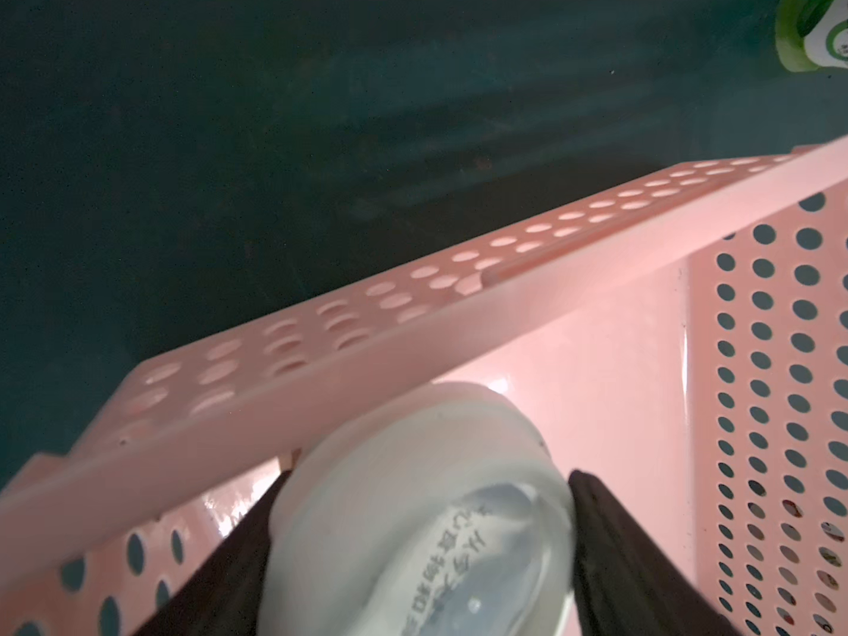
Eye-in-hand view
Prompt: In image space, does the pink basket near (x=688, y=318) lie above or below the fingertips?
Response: Above.

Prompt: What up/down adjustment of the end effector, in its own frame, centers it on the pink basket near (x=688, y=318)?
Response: Down: 2.6 cm.

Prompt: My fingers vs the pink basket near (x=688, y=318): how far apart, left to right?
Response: Right: 13.0 cm.

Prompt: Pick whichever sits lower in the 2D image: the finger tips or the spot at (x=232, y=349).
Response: The finger tips.

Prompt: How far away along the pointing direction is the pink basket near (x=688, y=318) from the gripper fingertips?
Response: 11.3 cm.

